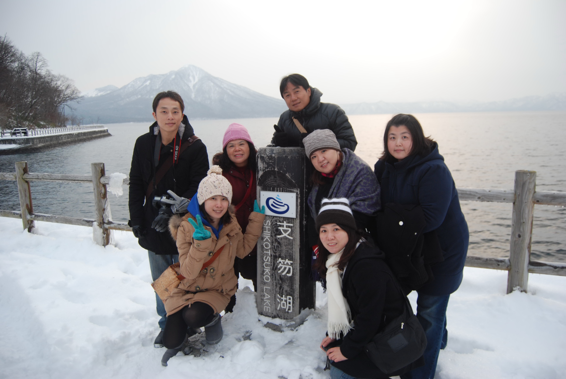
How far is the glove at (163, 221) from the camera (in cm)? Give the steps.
Opposite edges: (168, 207), (159, 231)
Real span ≈ 15.2 cm
Span in the image = √((168 - 159)² + (231 - 207)²) = 26 px
Focal length ≈ 420 px
Distance from the camera = focal length × real span / span in the image = 420 × 15.2 / 26 = 245.5 cm
